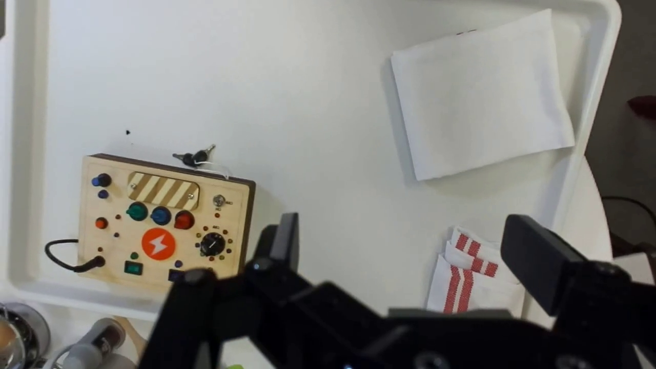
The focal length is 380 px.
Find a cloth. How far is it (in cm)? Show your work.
Location: (486, 116)
Edge pixels: (403, 114), (558, 78)
Size in the image = sqrt((558 - 403)^2 + (114 - 78)^2) = 159 px
Actual size ≈ 17.5 cm
Depth = focal length * actual size / size in the image = 380 * 17.5 / 159 = 41.8 cm
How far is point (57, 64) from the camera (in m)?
0.455
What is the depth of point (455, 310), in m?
0.448
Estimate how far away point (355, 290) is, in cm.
47.4
